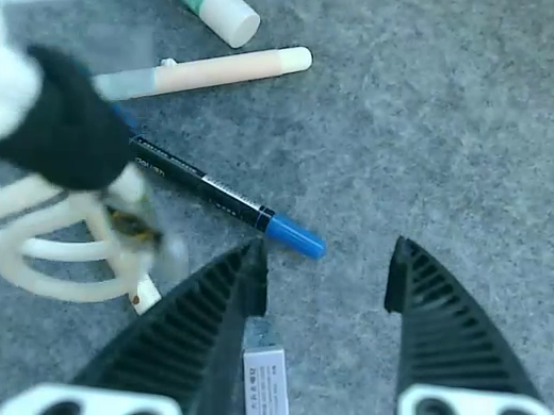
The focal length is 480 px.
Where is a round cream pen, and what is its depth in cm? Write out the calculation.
Position in the image: (211, 73)
Endpoints: (202, 60), (206, 86)
Size in the image = √((206 − 202)² + (86 − 60)²) = 26 px
Physical size ≈ 1.3 cm
Distance = focal length × physical size ÷ size in the image = 480 × 1.3 ÷ 26 = 24.0 cm
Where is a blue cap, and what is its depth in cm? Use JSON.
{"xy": [296, 236], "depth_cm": 20.6}
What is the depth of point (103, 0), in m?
0.249
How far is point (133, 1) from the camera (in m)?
0.250
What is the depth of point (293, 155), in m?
0.227
